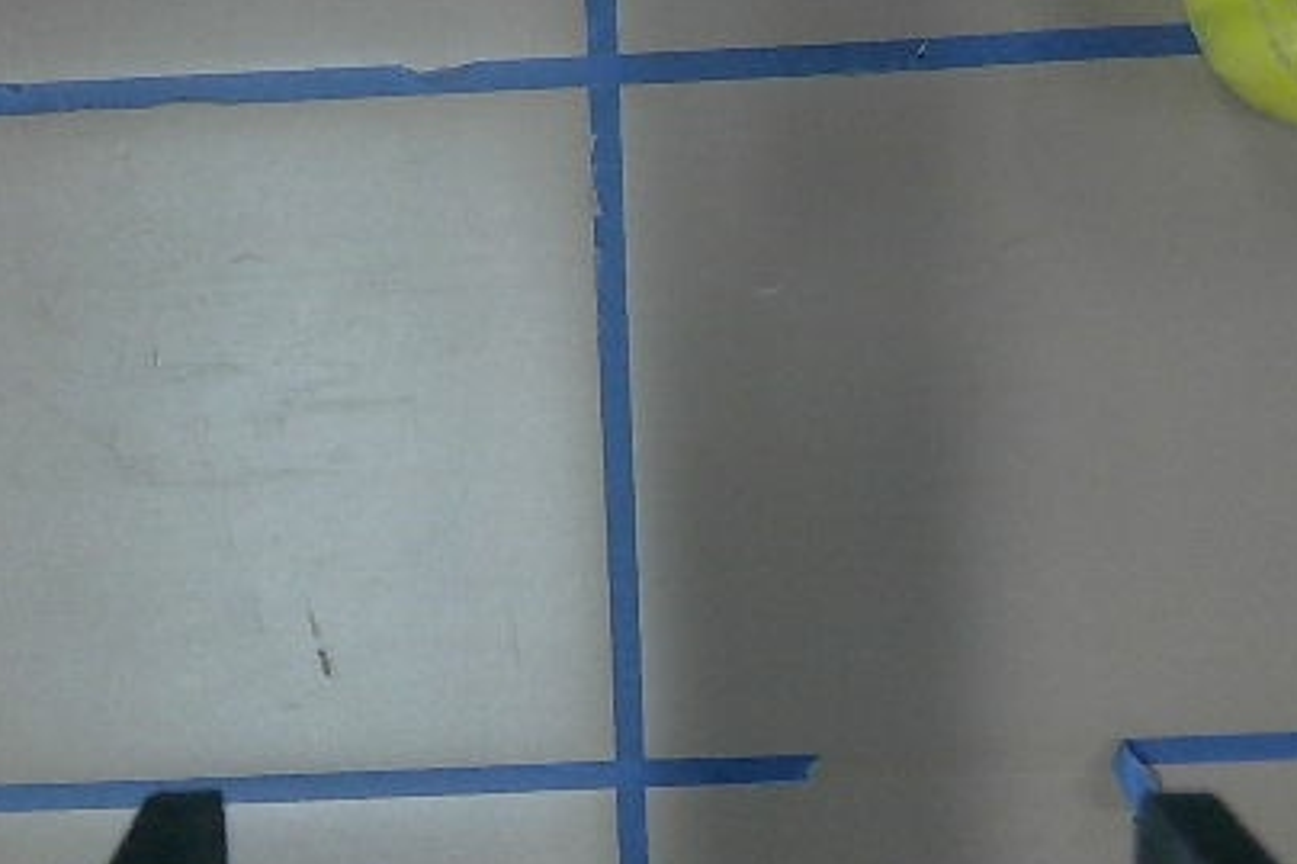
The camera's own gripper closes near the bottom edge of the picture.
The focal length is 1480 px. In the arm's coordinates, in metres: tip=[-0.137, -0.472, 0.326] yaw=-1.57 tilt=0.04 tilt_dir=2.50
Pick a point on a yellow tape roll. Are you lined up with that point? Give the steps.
Yellow tape roll: at (1269, 40)
Spot straight below the gripper: (614, 334)
Gap right in the picture ≈ 0.187 m
Gap up in the picture ≈ 0.092 m
Picture right, in the arm's axes = (cos(yaw), sin(yaw)) = (cos(-1.57), sin(-1.57)) = (0.001, -1.000)
Picture up, in the arm's axes = (-sin(yaw), cos(yaw)) = (1.000, 0.001)
Move = gap right × picture right + gap up × picture up = 0.187 × (0.001, -1.000) + 0.092 × (1.000, 0.001) = (0.092, -0.187) m
New position = tip + move = (-0.137, -0.472) + (0.092, -0.187) = (-0.045, -0.659) m
Distance to move = √(0.092² + (-0.187)²) = 0.208 m
Lined up (within 0.02 m)? 0.208 ≥ 0.02, so no
